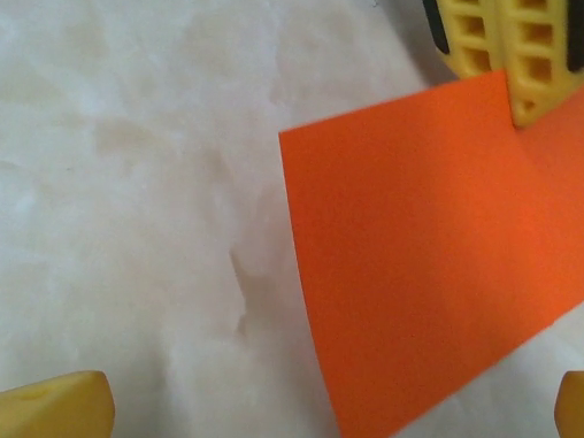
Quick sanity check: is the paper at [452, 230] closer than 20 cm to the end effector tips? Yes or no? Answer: Yes
